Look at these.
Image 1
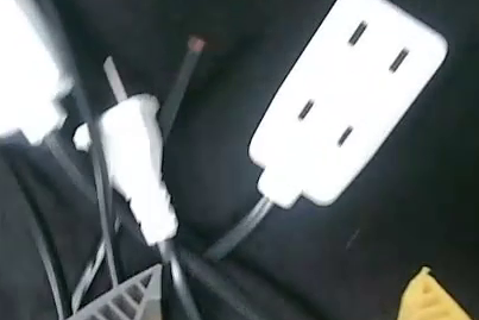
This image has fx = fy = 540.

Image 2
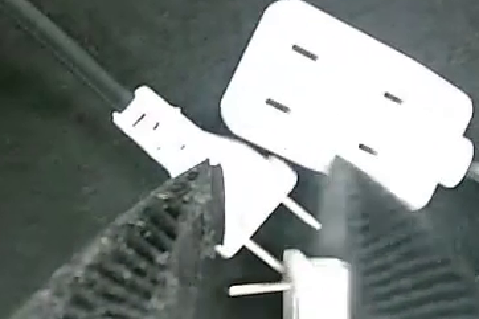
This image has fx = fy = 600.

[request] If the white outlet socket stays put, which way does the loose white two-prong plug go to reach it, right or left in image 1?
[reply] Right.
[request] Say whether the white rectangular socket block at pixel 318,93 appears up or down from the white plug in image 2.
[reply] Up.
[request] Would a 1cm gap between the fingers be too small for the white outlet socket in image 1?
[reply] Yes.
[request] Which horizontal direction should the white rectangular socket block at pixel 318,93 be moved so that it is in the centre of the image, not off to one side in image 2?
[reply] Left.
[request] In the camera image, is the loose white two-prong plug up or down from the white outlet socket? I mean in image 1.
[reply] Down.
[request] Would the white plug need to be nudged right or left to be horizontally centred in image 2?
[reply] Left.
